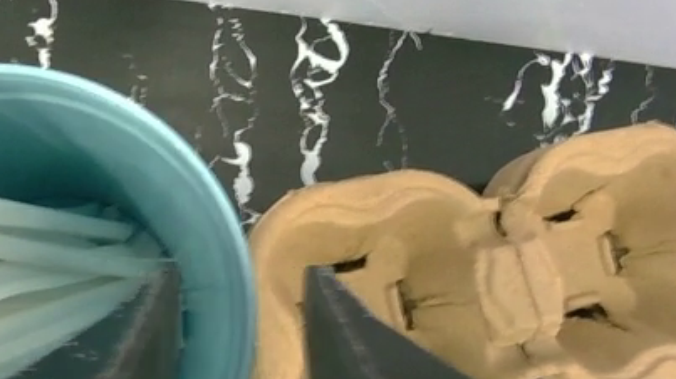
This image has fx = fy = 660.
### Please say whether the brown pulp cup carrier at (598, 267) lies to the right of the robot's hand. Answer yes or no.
Yes

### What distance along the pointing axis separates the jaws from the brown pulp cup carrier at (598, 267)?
Around 8.8 cm

